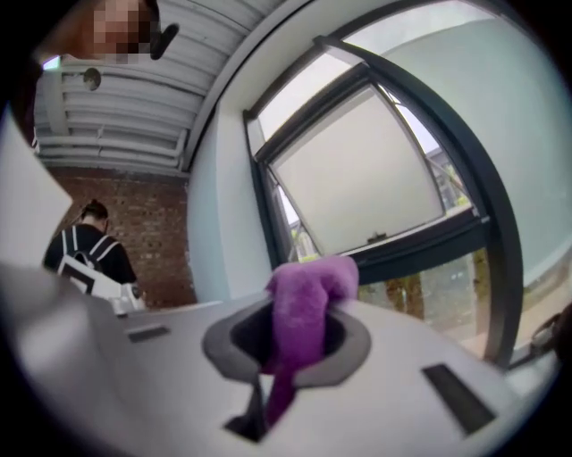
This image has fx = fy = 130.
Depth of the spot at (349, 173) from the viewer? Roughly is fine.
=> 0.66 meters
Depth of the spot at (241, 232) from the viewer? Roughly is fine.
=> 0.63 meters
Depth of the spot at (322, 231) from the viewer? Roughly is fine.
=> 0.85 meters
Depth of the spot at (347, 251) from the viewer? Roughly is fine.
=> 0.79 meters
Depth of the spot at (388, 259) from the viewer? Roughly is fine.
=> 0.35 meters
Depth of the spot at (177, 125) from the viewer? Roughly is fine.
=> 1.07 meters
